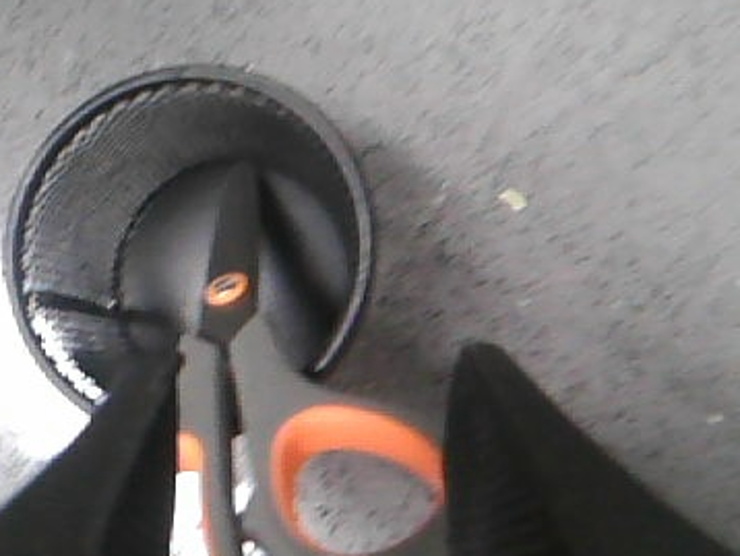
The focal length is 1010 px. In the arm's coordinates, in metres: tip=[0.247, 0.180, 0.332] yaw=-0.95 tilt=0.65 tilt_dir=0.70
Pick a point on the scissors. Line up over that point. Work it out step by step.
Scissors: at (234, 364)
Where the gripper would land: (350, 438)
Gap right in the image ≈ -0.024 m
Gap up in the image ≈ 0.016 m
Image right, in the arm's axes = (cos(yaw), sin(yaw)) = (cos(-0.95), sin(-0.95)) = (0.582, -0.813)
Image up, in the arm's axes = (-sin(yaw), cos(yaw)) = (0.813, 0.582)
Move = gap right * image right + gap up * image up = -0.024 * (0.582, -0.813) + 0.016 * (0.813, 0.582) = (-0.001, 0.029) m
New position = tip + move = (0.247, 0.180) + (-0.001, 0.029) = (0.246, 0.209) m
Length of the move = sqrt((-0.001)^2 + 0.029^2) = 0.029 m
Lined up already (within 0.02 m)? 0.029 >= 0.02, so no
